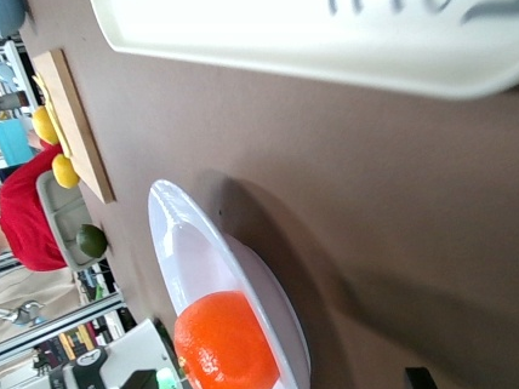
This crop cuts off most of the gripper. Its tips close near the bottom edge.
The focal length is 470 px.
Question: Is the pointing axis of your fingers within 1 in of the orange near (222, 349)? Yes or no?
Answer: No

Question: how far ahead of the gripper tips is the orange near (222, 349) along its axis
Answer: 92 mm

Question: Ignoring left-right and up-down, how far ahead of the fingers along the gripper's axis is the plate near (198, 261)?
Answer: 183 mm

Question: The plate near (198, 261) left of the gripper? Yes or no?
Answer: Yes

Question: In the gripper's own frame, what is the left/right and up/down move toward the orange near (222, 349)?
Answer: 38 mm left, 29 mm down

